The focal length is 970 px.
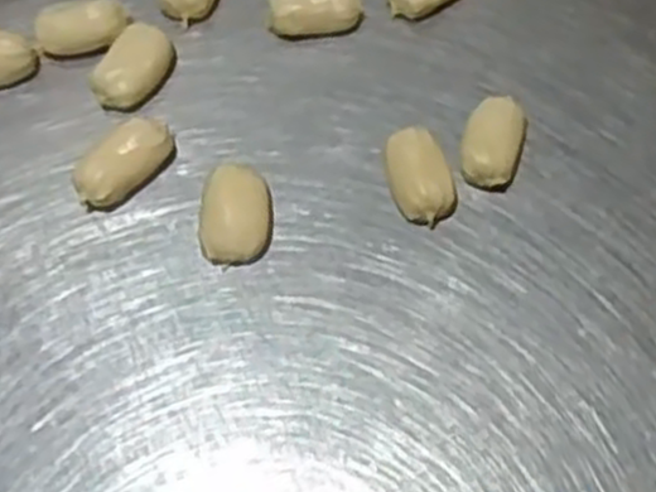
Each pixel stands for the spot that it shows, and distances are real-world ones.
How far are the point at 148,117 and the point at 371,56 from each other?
6.33 inches

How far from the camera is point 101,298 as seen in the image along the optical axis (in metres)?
0.632

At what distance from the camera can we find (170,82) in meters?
0.700

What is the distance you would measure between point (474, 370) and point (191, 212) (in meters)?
0.211

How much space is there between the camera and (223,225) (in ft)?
2.075

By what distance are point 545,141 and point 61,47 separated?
34.6cm

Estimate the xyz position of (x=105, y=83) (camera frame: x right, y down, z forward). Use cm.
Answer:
(-14.9, -11.1, 68.6)

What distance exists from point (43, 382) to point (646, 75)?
0.460 meters

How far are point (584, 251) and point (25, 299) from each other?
35.4 cm

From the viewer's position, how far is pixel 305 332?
0.617 m

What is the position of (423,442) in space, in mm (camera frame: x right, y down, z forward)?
(57, 116, 581)

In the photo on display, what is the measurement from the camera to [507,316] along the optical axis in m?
0.611

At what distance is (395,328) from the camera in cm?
61.2

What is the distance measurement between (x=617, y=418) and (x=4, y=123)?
450mm

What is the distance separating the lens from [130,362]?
2.018ft

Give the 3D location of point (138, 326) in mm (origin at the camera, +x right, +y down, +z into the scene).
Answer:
(-114, 48, 624)

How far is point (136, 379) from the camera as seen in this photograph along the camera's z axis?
2.005 ft

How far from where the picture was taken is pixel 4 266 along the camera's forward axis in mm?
642

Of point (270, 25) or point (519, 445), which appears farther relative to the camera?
point (270, 25)
